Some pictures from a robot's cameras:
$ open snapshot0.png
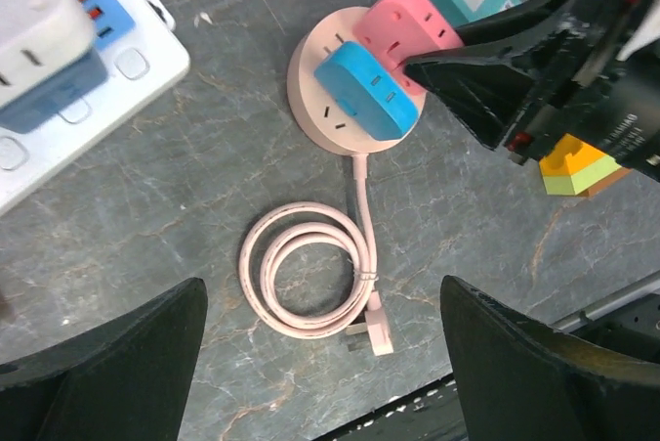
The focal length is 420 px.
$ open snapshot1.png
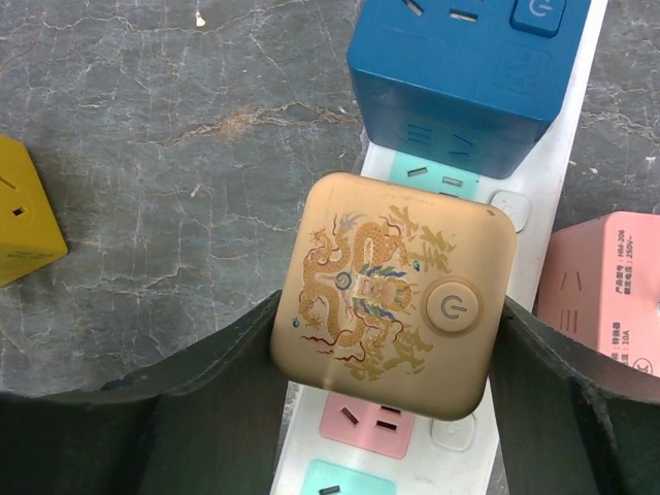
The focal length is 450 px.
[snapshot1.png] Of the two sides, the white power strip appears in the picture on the right.
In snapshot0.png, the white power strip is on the left.
